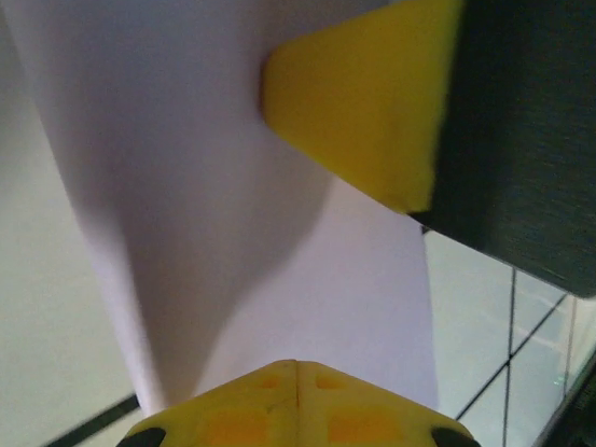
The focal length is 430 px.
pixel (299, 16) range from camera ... 9.2 cm
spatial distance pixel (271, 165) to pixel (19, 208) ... 4.9 cm
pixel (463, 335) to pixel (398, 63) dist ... 14.5 cm
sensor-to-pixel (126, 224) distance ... 7.5 cm
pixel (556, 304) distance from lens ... 25.7 cm
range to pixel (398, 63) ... 6.3 cm
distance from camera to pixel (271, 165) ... 9.4 cm
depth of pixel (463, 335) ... 17.8 cm
